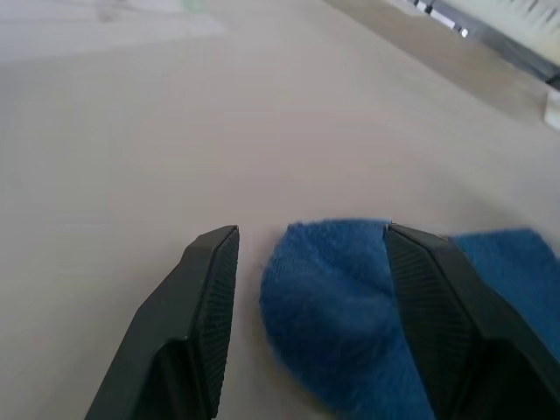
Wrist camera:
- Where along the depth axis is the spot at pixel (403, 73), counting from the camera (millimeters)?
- About 301 millimeters.
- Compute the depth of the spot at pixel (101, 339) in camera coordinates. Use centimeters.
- About 7.9 centimeters.
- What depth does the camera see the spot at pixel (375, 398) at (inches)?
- About 3.6 inches.
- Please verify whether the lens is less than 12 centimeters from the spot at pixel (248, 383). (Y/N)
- Y.
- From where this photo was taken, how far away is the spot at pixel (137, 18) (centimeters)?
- About 20.1 centimeters.
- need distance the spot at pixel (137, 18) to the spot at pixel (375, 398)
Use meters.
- About 0.227 meters.
